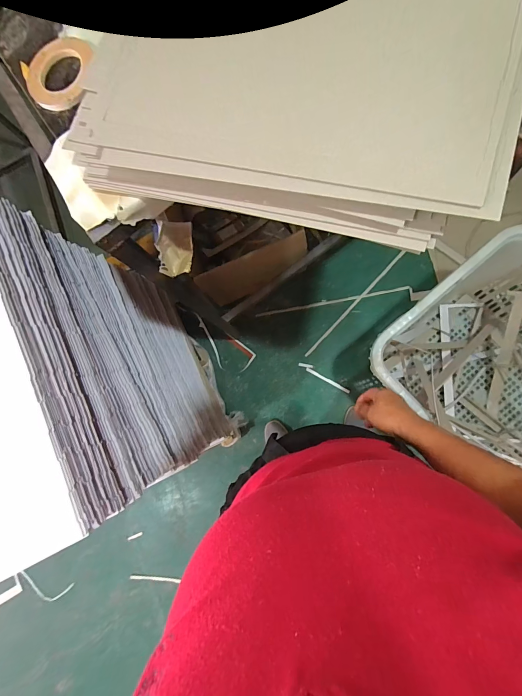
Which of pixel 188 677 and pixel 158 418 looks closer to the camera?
pixel 188 677

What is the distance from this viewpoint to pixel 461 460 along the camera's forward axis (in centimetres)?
36.8

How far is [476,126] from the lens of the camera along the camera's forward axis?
13.99 inches

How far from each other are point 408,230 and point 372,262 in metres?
0.967

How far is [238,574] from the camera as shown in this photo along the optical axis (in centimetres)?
21.1

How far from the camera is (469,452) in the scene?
0.374 m

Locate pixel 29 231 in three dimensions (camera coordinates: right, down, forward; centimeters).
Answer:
(-49.8, -25.2, 68.4)

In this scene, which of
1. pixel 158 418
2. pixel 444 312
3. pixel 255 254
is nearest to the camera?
pixel 158 418

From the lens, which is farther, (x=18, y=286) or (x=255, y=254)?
(x=255, y=254)

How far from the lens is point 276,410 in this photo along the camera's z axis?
1297 mm

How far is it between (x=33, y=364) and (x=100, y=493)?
23.7cm

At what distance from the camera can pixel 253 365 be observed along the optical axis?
1332 millimetres

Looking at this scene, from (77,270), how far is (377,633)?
927 mm

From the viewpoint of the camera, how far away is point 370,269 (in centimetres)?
130.5

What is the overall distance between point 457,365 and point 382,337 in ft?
1.793

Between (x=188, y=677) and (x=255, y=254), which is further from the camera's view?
(x=255, y=254)

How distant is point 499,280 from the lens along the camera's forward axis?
1157 mm

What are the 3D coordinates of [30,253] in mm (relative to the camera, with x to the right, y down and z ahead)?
(-473, -194, 653)

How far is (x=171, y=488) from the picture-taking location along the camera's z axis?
1355mm

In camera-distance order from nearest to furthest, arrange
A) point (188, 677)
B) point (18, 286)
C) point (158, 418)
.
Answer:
point (188, 677) → point (18, 286) → point (158, 418)

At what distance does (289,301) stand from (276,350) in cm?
21.2

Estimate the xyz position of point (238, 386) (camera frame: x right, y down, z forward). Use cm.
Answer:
(-9.2, 15.8, 130.9)

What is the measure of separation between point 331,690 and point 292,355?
47.64 inches
